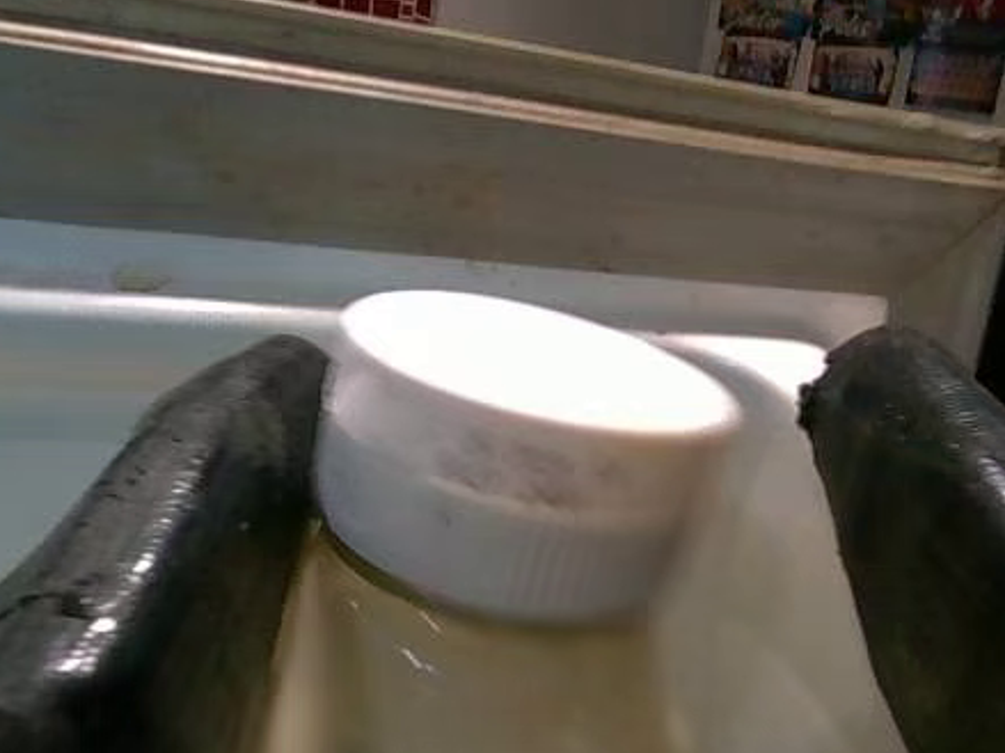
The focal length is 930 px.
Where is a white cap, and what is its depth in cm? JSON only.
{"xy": [525, 422], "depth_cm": 7.9}
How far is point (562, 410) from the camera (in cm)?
8.2
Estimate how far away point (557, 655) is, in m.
0.084
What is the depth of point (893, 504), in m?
0.076
